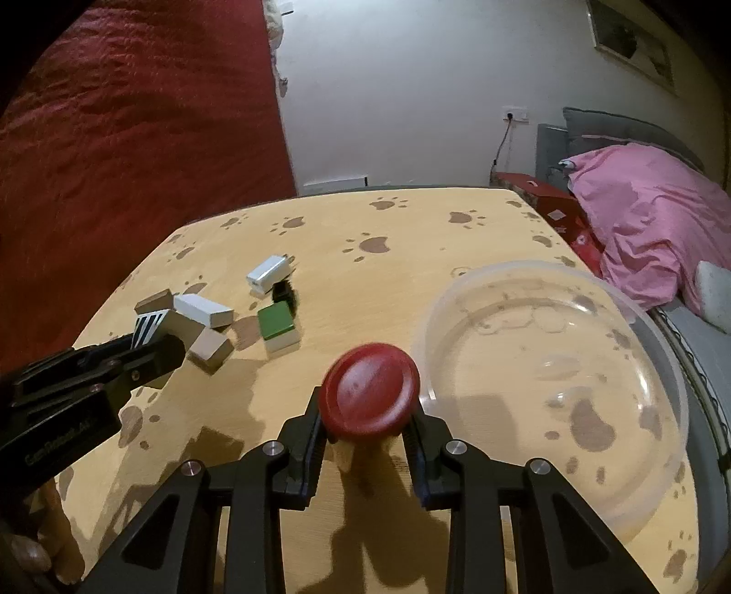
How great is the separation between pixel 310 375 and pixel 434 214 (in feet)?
0.991

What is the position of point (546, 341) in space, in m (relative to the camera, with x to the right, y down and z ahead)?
(0.148, 0.015, 0.199)

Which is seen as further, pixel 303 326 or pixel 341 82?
pixel 341 82

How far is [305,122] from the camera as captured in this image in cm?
133.3

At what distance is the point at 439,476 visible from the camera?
71 mm

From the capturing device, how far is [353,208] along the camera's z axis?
435 mm

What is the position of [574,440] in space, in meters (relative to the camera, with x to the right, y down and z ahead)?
(0.136, 0.078, 0.136)

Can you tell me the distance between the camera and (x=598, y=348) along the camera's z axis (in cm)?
18.3

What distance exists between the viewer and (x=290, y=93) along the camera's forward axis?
3.952ft

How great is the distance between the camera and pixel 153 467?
15.0cm

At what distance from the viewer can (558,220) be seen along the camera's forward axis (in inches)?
41.91

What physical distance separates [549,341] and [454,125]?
162.0 centimetres

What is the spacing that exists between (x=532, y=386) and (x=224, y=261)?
0.400 m

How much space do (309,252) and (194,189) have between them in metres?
0.624

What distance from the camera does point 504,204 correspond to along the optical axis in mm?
412

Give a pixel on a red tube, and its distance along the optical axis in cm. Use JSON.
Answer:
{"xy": [370, 388], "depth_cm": 10.2}

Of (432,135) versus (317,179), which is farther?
(317,179)

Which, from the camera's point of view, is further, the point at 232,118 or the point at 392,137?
the point at 392,137
